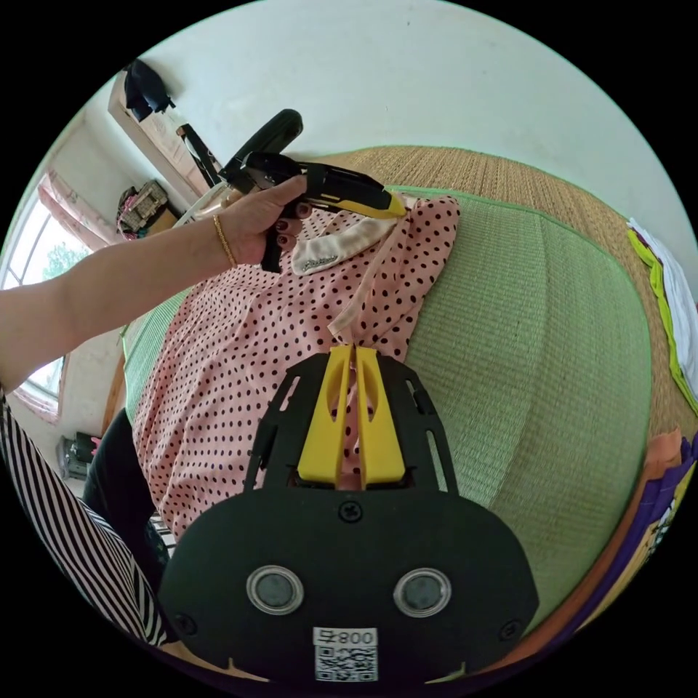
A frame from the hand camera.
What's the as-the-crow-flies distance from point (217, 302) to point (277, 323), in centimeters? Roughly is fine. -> 18 cm
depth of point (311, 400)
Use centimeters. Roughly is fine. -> 8 cm
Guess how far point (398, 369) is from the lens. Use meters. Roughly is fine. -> 0.10 m
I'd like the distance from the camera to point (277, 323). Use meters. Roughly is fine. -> 0.24 m
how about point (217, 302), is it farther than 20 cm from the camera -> yes
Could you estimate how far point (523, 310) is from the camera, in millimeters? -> 152 mm
